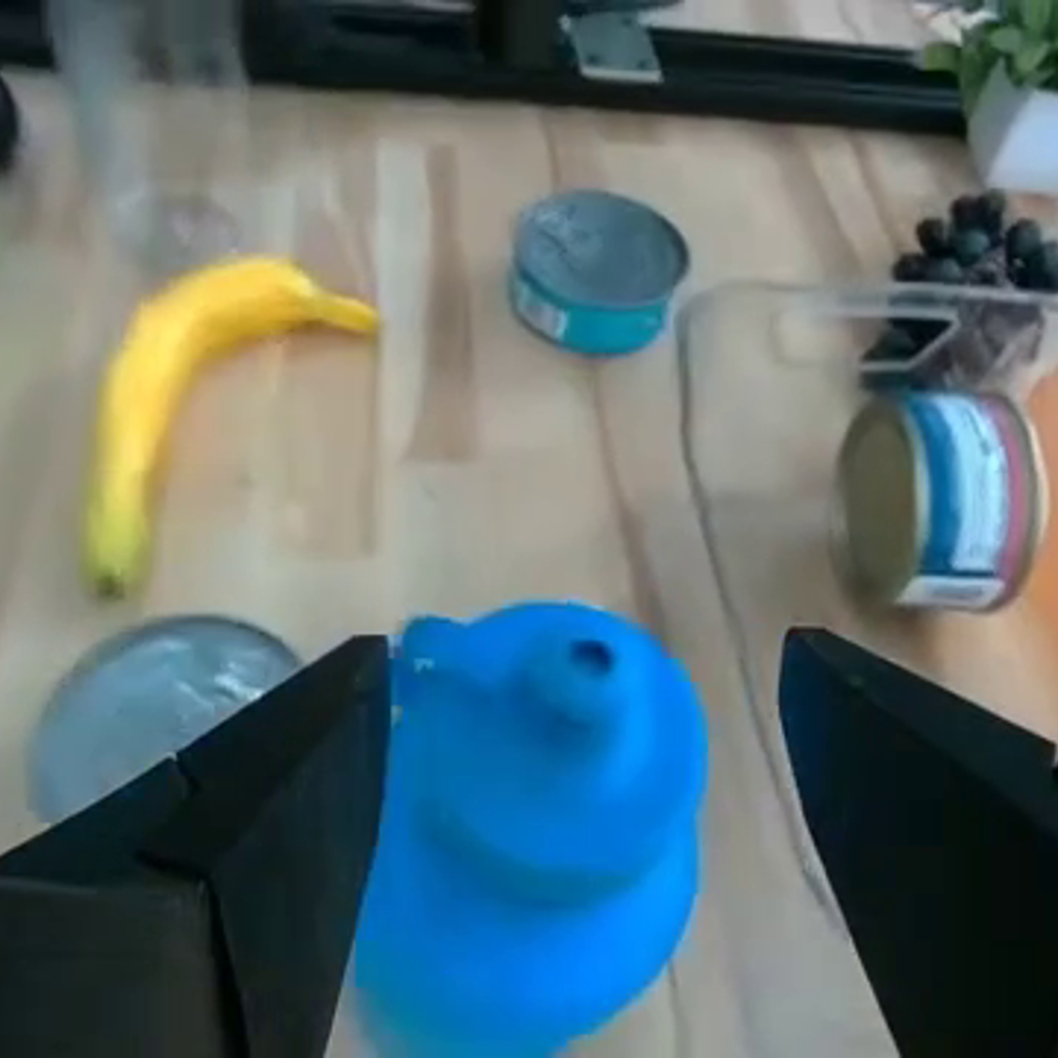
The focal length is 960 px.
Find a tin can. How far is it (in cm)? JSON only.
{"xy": [601, 254], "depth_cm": 45.4}
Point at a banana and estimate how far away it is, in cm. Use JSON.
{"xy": [242, 298], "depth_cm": 41.1}
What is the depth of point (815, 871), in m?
0.32
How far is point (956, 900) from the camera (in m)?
0.07
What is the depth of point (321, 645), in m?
0.35
